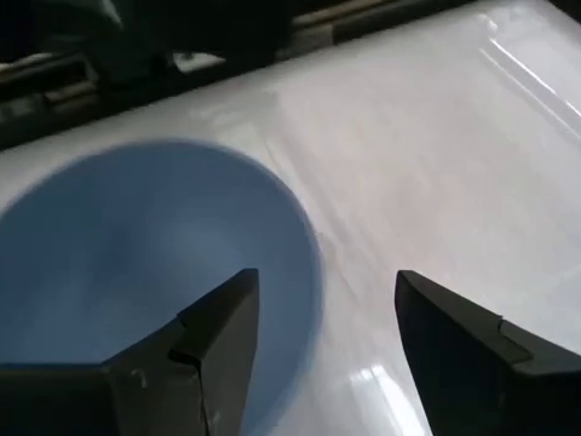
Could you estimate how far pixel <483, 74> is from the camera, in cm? around 31.9 cm
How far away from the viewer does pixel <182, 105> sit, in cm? around 32.3 cm
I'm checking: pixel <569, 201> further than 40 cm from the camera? no
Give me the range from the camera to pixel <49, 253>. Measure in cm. around 19.0 cm
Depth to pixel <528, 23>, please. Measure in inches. around 13.7 in
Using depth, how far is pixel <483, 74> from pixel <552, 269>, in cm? around 17.3 cm
